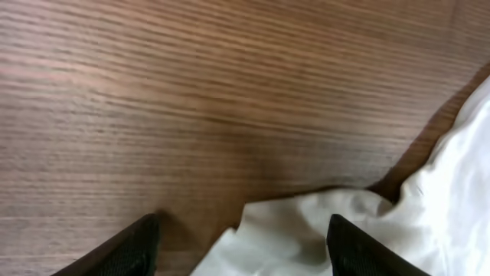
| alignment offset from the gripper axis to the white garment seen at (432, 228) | 3.5 inches right / 0.7 inches down |
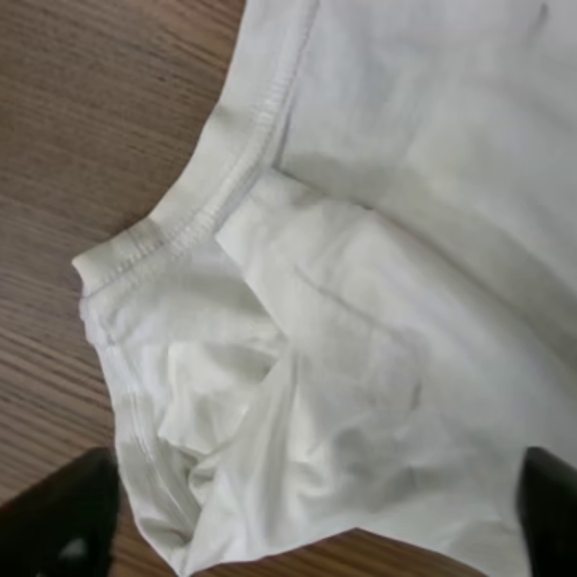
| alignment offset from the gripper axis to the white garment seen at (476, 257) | 2.2 inches right / 0.1 inches up |
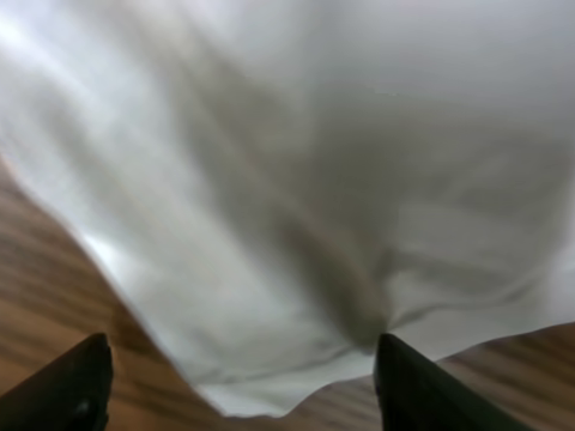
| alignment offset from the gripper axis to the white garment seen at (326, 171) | 0.7 inches right / 1.8 inches up |
